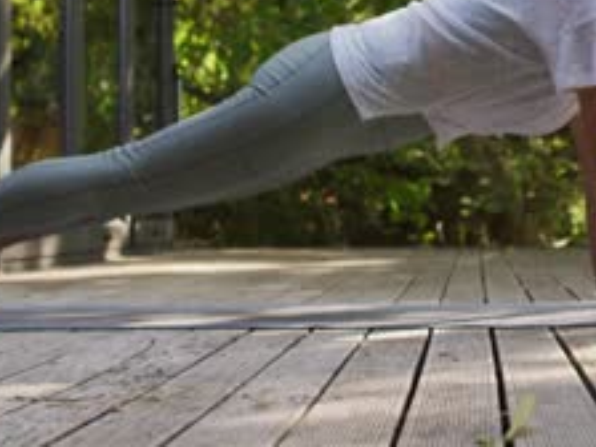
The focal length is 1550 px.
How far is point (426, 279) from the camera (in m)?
4.172
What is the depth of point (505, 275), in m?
4.020
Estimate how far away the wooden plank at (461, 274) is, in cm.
402.0
